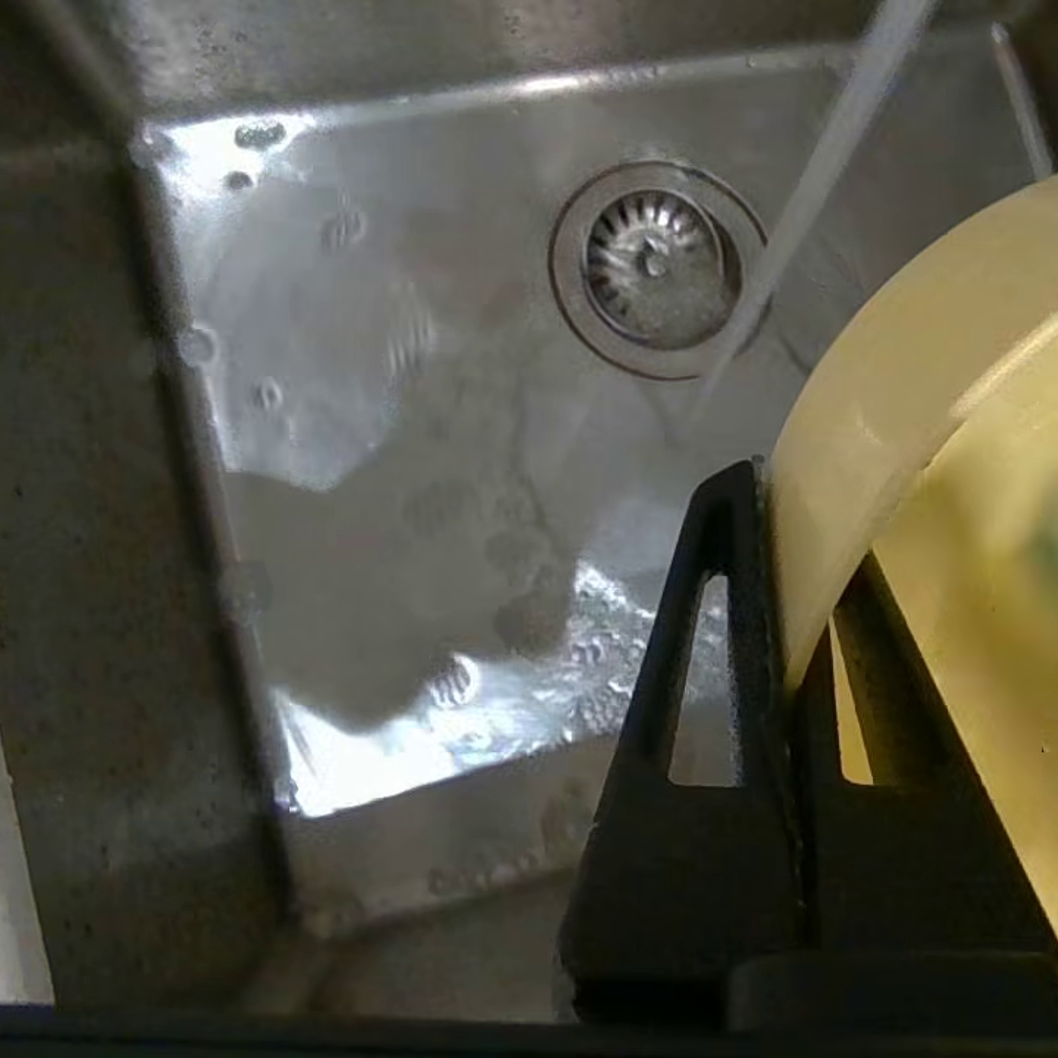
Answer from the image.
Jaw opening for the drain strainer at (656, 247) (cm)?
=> 10.0 centimeters
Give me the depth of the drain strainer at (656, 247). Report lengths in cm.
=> 49.9 centimeters
